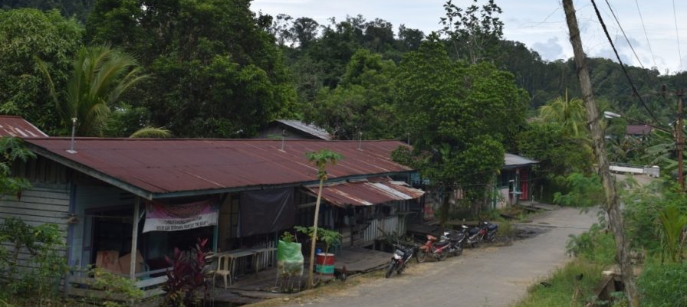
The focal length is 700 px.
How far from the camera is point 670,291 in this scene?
7.92 metres

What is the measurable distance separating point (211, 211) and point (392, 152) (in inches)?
429

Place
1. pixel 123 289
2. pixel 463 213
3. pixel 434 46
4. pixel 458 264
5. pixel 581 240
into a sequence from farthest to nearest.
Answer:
pixel 463 213 → pixel 434 46 → pixel 458 264 → pixel 581 240 → pixel 123 289

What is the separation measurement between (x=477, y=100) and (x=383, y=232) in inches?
211

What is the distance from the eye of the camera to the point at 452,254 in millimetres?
20139

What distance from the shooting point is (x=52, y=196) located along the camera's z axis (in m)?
12.8

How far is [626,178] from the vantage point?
1460cm

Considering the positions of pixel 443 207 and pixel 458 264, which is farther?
pixel 443 207

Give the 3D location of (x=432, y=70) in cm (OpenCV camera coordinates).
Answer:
(293, -274, 2298)

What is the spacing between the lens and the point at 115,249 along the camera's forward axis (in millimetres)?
14377

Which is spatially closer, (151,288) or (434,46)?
(151,288)

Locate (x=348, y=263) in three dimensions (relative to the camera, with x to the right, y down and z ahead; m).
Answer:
(0.13, 2.77, 17.50)

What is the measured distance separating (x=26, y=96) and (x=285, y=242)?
11.5m

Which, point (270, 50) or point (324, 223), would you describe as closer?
point (324, 223)

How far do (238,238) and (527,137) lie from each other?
22363 mm

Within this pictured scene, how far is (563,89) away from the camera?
71926mm

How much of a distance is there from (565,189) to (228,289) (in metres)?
27.3

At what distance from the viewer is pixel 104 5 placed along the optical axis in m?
27.0

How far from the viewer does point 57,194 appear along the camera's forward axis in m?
12.7

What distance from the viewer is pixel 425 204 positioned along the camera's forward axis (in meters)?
26.9

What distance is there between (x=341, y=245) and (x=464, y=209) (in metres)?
9.24

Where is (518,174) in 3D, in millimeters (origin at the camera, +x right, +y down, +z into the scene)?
(8787, 1076, 34716)

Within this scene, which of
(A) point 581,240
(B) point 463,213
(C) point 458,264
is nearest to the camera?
(A) point 581,240
